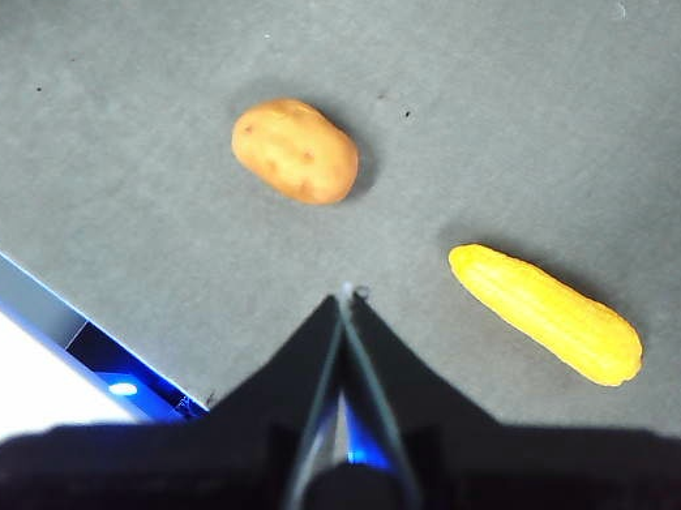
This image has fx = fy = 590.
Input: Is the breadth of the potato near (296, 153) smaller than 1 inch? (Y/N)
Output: N.
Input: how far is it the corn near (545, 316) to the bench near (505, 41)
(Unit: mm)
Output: 212 millimetres.
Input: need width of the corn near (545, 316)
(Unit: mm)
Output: 41 millimetres.
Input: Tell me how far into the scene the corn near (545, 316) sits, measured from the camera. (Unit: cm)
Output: 37.1 centimetres.
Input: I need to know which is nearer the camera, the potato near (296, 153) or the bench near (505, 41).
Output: The potato.
